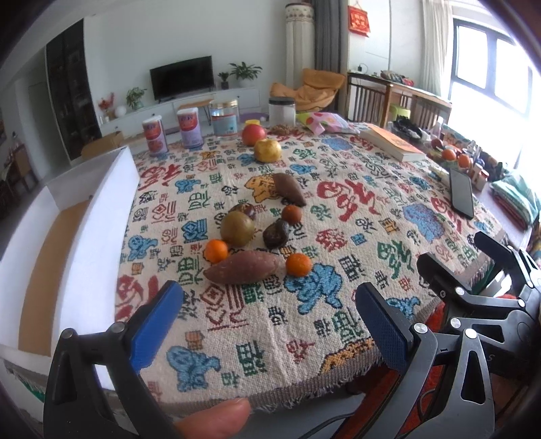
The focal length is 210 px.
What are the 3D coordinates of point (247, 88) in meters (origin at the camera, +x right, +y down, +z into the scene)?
(-0.291, -1.878, 2.466)

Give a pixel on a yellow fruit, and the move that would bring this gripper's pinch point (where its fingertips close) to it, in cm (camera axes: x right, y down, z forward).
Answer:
(267, 150), offset (-0.1, -20.2, 32.4)

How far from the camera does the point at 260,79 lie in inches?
97.99

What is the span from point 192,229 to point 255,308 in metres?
0.174

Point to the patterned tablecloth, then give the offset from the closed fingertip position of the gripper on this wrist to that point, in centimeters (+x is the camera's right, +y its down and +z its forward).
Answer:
(338,209), offset (12.5, -5.9, 22.6)

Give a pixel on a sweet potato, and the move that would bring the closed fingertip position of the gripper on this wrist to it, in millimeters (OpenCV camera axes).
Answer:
[242, 266], offset (-30, 15, 108)

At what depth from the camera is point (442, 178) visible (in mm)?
429

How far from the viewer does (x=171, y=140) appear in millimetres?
2129

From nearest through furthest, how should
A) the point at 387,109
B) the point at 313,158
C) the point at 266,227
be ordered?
1. the point at 266,227
2. the point at 313,158
3. the point at 387,109

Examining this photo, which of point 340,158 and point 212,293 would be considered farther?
point 340,158

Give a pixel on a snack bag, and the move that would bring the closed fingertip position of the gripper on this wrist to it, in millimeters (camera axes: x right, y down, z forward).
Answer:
[321, 121], offset (172, -365, 471)

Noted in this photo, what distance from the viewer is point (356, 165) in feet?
1.480

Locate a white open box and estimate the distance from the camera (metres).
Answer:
(101,216), 0.245 metres

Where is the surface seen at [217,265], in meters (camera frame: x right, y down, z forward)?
(-0.061, 0.051, 0.246)

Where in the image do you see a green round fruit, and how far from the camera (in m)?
(238,228), 0.279 m

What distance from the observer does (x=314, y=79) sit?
2.057 m

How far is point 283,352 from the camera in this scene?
191 millimetres

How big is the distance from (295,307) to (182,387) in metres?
0.163

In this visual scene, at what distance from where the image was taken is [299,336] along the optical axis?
0.203 m

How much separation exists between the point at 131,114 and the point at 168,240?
9.637 ft

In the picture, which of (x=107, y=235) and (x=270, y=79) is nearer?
(x=107, y=235)

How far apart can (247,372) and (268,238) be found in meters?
0.176

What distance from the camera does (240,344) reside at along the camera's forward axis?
19.9cm
